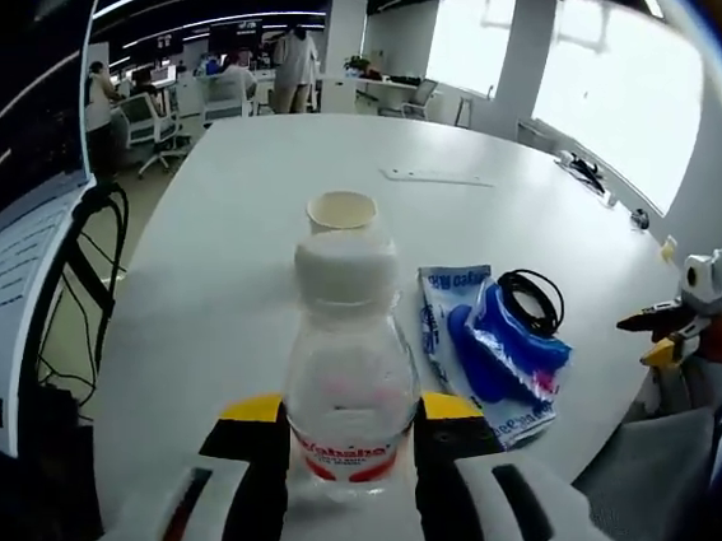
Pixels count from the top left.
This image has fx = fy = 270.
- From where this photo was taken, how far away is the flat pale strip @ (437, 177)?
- around 55.7 centimetres
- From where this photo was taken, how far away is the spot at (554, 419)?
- around 18.3 centimetres
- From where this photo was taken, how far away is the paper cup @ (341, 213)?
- around 28.8 centimetres
